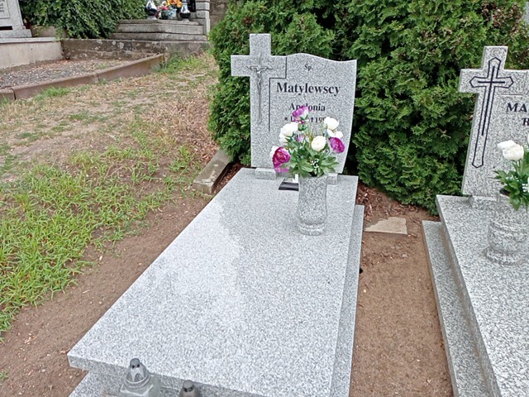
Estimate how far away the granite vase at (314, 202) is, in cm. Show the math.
Edge pixels: (313, 177), (313, 235)
Real size ≈ 28.4 cm
Size in the image = 235 - 177 = 58 px
Focal length ≈ 430 px
Depth = focal length * real size / size in the image = 430 * 28.4 / 58 = 210.6 cm
